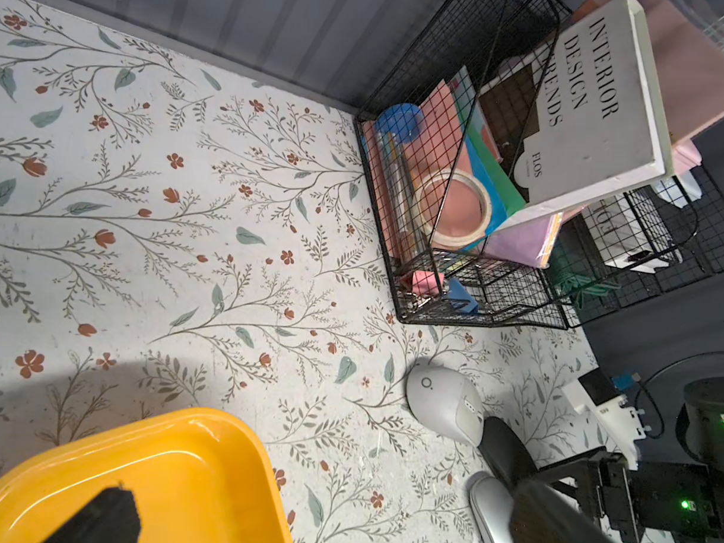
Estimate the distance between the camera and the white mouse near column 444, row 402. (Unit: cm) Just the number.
42.0

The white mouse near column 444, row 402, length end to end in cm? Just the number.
9.2

